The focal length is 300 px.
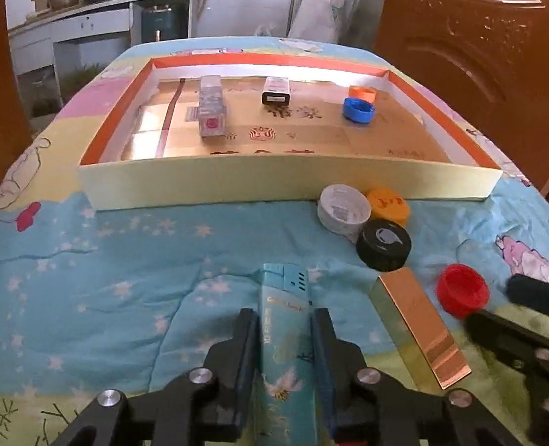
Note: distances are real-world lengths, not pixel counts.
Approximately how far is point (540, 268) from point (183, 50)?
578 mm

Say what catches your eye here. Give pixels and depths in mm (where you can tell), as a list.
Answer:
- blue cap [358, 109]: 273 mm
- gold box [420, 334]: 109 mm
- light-blue box [285, 339]: 113 mm
- kitchen counter [101, 6]
- cartoon quilt [92, 270]: 133 mm
- orange-rimmed tray [289, 186]: 175 mm

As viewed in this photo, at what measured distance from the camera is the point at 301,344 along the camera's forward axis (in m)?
0.113

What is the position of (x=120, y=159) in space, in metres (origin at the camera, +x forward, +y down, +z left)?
(0.200, -0.048, 0.113)

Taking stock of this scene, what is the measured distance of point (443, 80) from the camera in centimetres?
68.0

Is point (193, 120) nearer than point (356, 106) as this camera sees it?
Yes

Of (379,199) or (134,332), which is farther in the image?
(379,199)

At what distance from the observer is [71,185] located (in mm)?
174

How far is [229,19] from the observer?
166.0cm

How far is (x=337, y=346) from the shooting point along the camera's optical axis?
94mm

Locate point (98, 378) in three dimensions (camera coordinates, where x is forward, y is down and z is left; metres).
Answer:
(0.097, 0.062, 0.073)

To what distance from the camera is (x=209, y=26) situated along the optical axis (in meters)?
1.659

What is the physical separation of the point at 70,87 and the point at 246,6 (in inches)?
48.48

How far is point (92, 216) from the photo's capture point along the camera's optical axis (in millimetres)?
158

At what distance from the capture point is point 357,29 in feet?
4.503

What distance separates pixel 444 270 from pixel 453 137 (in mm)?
163

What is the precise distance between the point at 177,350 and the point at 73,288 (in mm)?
64
